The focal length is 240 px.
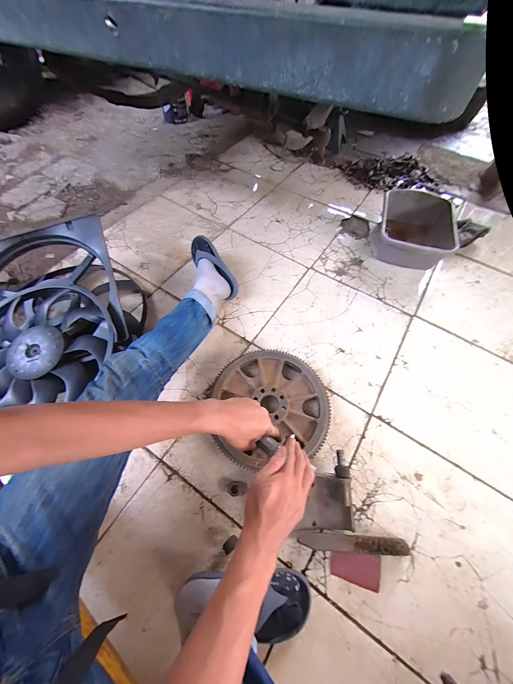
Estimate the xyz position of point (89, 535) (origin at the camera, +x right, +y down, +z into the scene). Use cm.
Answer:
(-24.7, 28.7, 35.3)

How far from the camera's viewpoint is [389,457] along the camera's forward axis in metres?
0.619

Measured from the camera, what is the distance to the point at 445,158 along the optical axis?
49.68 inches

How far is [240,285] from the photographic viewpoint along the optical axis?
0.887m

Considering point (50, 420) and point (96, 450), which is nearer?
point (50, 420)

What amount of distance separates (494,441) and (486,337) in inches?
13.24

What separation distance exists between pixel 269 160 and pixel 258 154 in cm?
6.6

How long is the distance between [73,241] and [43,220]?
1.510 ft

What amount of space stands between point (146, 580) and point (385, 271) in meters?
1.144

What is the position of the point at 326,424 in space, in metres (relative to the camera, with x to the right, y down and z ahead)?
(0.179, 0.214, 0.615)

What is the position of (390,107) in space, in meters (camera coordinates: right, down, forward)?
(0.236, -0.414, 0.422)

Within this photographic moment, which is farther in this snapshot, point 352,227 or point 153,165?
point 153,165

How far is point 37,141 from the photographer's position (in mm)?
1238

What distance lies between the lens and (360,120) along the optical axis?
4.156ft

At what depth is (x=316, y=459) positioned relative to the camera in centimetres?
61.2

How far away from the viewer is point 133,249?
37.45 inches

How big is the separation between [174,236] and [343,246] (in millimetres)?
711

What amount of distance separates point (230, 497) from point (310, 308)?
61.7cm

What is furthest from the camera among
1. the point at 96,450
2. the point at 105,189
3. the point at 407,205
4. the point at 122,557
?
the point at 105,189

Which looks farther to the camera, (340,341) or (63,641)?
(340,341)

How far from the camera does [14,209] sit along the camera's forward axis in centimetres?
100.7

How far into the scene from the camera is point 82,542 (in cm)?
34.2

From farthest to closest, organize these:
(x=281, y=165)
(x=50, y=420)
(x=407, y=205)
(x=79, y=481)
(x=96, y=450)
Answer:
(x=281, y=165) → (x=407, y=205) → (x=79, y=481) → (x=96, y=450) → (x=50, y=420)
